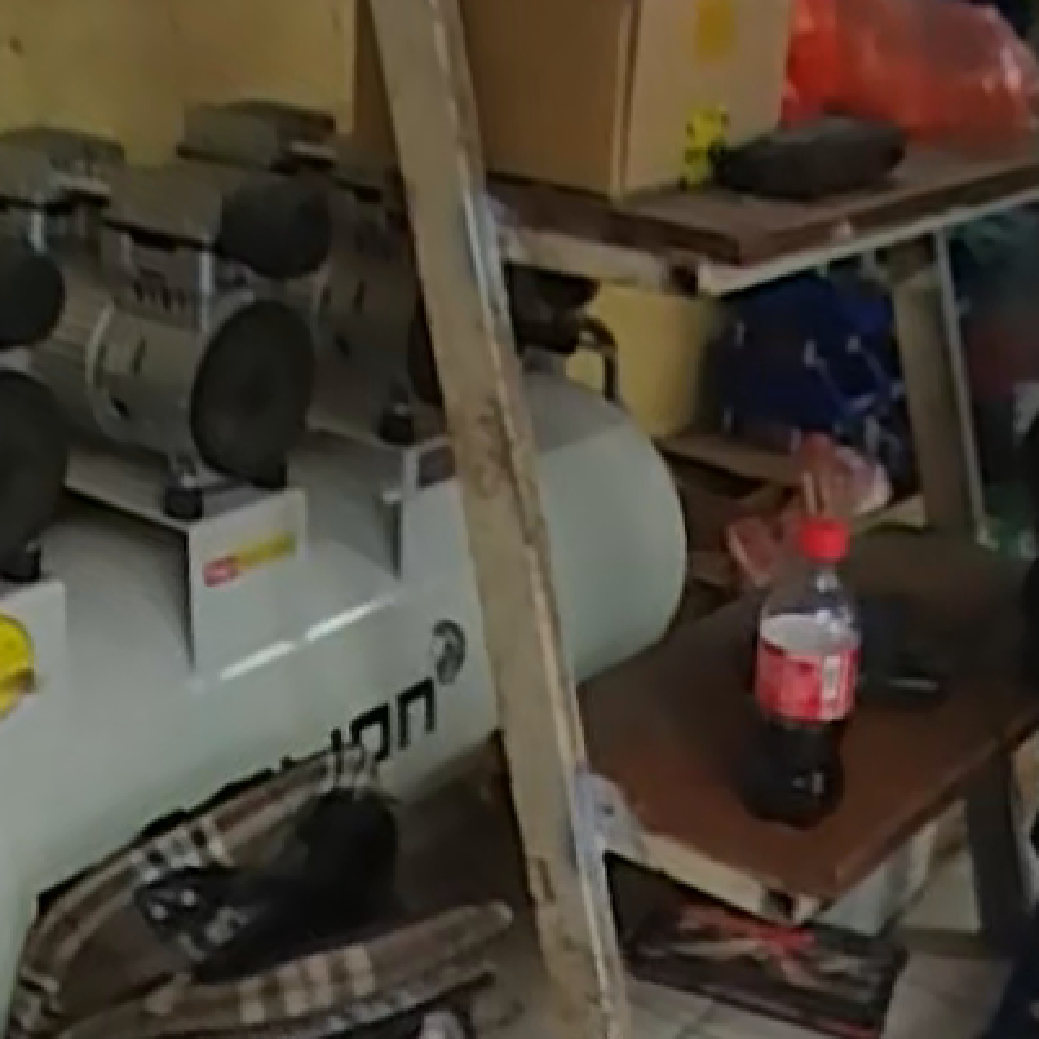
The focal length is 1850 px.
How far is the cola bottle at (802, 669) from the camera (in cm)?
115.4
